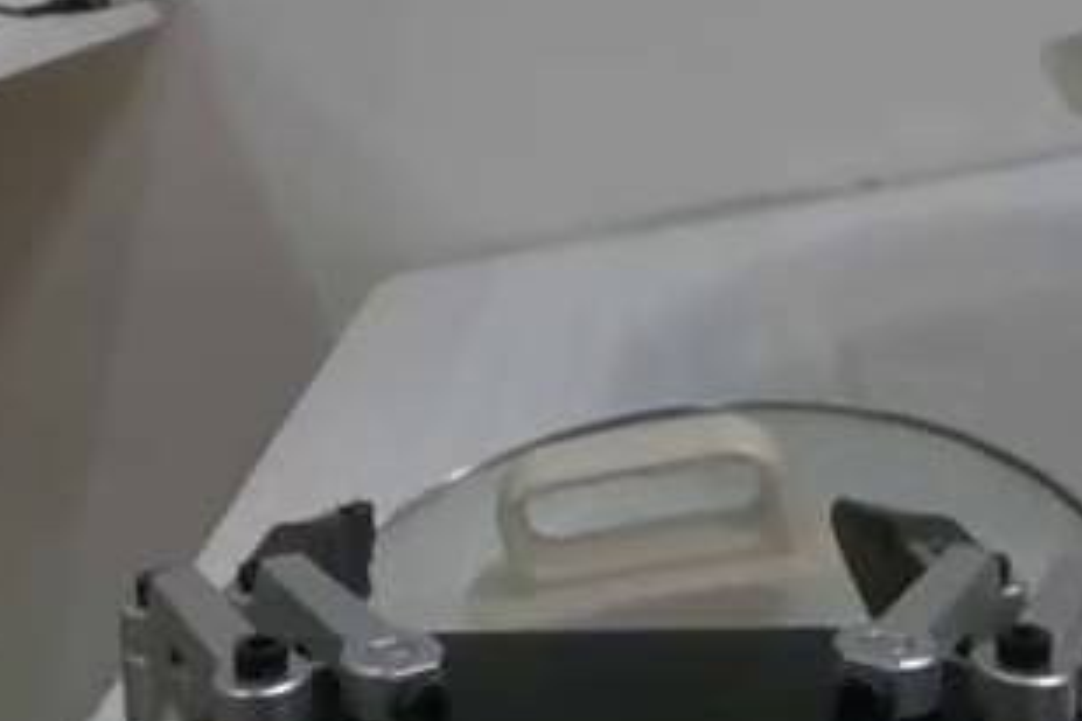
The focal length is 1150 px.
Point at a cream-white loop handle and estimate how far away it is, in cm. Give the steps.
Pixel: (688, 446)
Edges: (631, 429), (650, 567)
Apparent span = √((650 - 631)² + (567 - 429)²) = 139 px
Actual span ≈ 4.3 cm
Distance = focal length · actual span / apparent span = 1150 · 4.3 / 139 = 35.6 cm
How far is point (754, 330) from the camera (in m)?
0.562
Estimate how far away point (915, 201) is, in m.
0.681
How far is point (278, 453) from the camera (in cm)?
54.8
